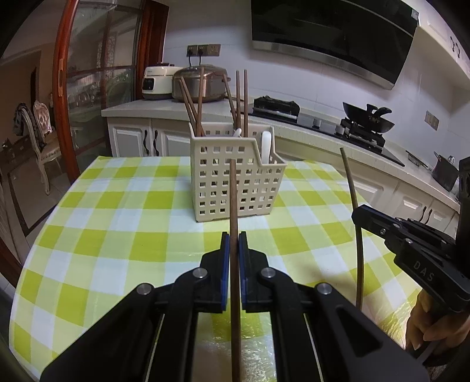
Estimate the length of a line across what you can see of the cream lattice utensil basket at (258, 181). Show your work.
Actual size ≈ 14.4 cm
Edges: (191, 172), (285, 168)
Apparent size = √((285 − 191)² + (172 − 168)²) = 94 px
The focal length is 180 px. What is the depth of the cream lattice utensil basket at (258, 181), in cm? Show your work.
Depth = focal length × actual size ÷ apparent size = 180 × 14.4 ÷ 94 = 27.6 cm
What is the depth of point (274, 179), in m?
0.293
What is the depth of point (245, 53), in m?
0.917
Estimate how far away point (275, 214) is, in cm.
34.3
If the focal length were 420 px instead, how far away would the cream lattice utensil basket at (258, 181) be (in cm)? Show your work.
Depth = focal length × actual size ÷ apparent size = 420 × 14.4 ÷ 94 = 64.3 cm
